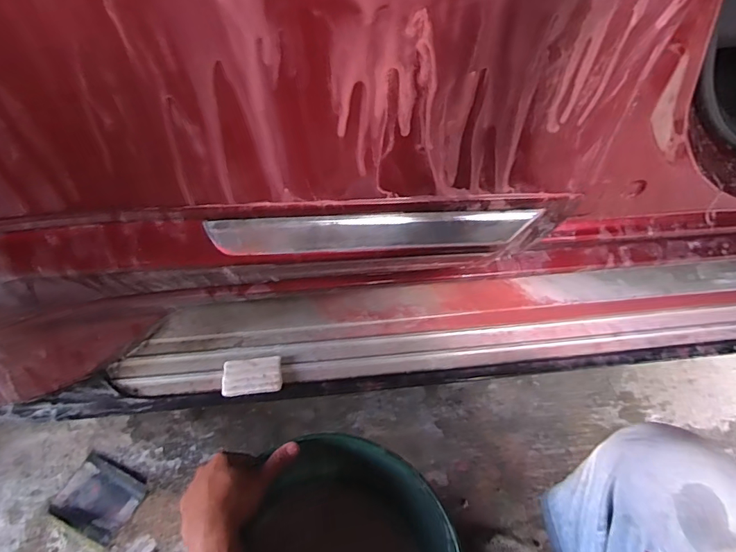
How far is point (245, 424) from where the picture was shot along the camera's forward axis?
0.929 meters

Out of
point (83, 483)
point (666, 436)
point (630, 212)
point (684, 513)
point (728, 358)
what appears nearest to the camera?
point (684, 513)

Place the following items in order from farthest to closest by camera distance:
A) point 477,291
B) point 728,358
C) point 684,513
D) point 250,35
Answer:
point 728,358 > point 477,291 > point 684,513 > point 250,35

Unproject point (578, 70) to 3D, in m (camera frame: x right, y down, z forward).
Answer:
(0.151, -0.148, 0.330)

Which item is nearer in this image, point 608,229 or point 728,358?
point 608,229

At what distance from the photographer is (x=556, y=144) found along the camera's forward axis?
1.249 ft

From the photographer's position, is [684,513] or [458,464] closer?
[684,513]

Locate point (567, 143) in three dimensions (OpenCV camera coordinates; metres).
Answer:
(0.165, -0.110, 0.381)

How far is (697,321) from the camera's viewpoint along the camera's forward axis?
2.333 ft

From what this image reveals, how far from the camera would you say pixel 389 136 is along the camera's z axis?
349mm

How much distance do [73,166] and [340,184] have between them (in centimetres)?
20.1

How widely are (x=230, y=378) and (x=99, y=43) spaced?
43.3cm

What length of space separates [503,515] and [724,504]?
0.512 m

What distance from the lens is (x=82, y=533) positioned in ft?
2.601

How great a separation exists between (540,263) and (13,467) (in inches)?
39.80

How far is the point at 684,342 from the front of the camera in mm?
698

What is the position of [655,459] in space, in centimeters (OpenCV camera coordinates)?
(26.1, 16.6, 43.4)

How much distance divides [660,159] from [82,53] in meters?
0.556

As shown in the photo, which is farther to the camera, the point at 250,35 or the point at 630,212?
the point at 630,212

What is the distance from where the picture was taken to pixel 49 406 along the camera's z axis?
0.567 metres

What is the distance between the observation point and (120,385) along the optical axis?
1.940ft

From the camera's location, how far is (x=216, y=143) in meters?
0.333

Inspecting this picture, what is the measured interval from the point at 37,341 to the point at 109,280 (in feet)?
0.617
